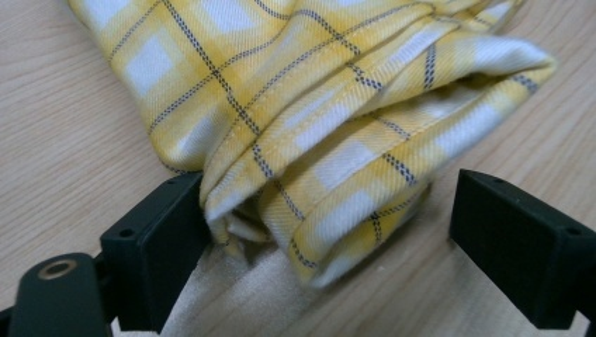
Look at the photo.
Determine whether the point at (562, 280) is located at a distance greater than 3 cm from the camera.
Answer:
yes
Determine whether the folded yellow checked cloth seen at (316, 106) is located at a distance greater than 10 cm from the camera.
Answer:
no
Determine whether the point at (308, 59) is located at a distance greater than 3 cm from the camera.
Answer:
yes
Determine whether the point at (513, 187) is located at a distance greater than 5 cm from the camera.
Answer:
yes
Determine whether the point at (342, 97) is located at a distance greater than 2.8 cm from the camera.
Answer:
yes
